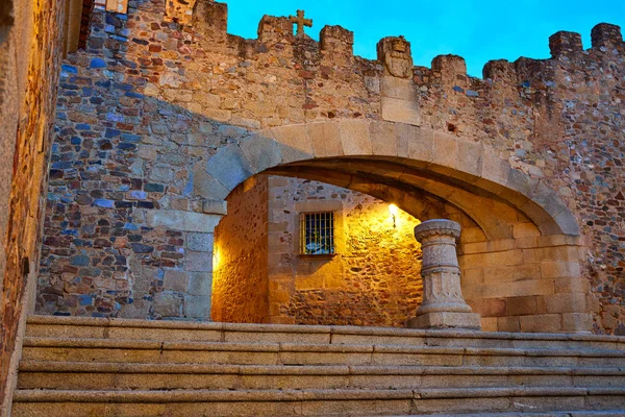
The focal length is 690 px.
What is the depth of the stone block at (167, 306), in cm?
709.0
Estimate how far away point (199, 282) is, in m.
7.262
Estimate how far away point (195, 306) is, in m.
7.176
